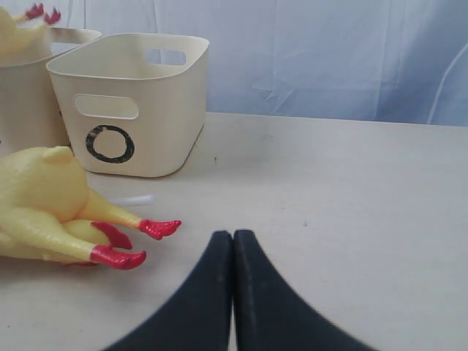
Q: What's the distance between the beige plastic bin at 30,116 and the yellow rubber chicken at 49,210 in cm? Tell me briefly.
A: Best guess: 22.1 centimetres.
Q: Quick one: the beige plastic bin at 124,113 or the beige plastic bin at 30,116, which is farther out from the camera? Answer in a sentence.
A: The beige plastic bin at 124,113, it's more distant.
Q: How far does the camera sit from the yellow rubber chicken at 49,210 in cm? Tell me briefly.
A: Roughly 31.8 centimetres.
